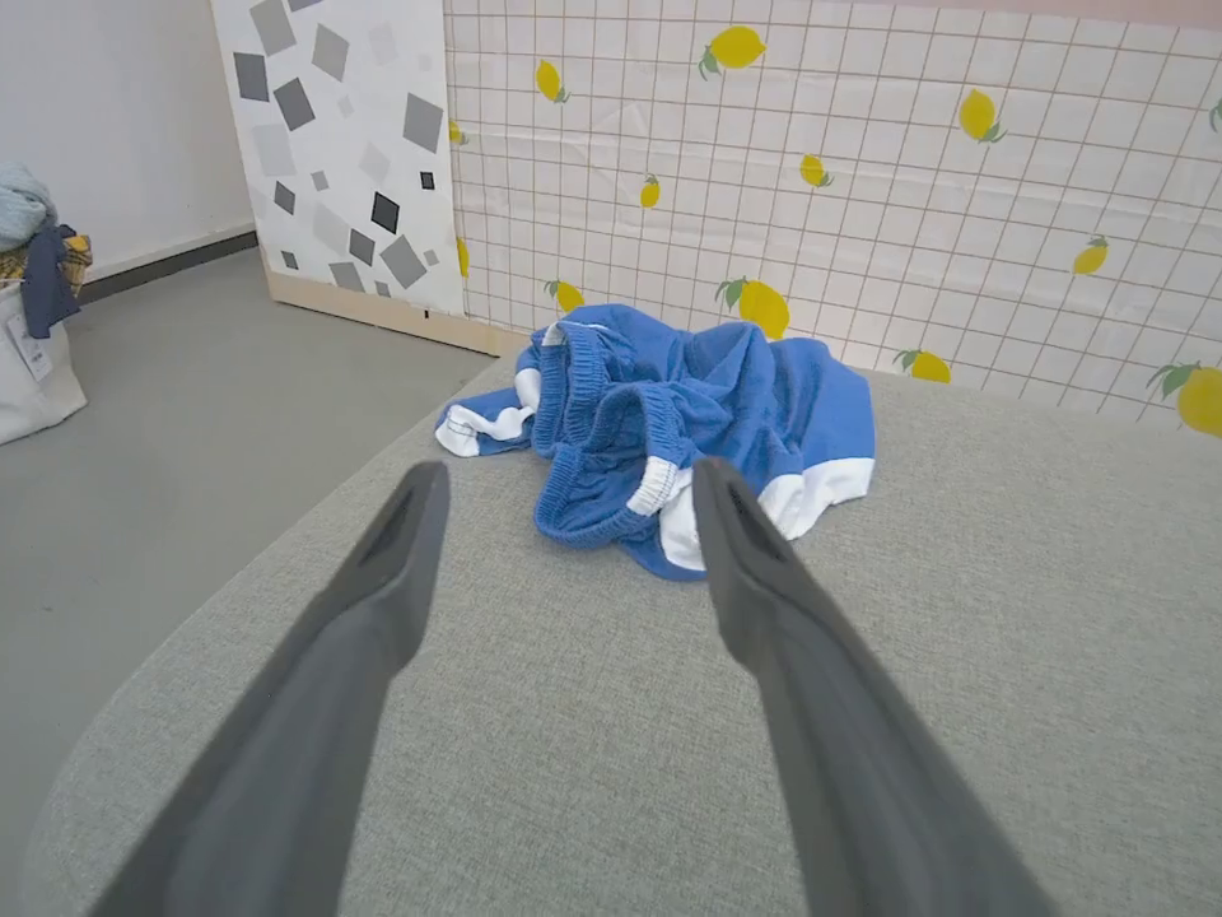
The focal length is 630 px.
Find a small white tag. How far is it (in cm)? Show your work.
Pixel: (31, 348)
Edges: (14, 314), (45, 377)
Apparent size = √((45 − 14)² + (377 − 314)²) = 70 px
True size ≈ 11.2 cm
Depth = focal length × true size / apparent size = 630 × 11.2 / 70 = 100.8 cm
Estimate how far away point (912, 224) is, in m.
0.844
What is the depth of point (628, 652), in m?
0.262
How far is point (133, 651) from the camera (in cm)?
73.3
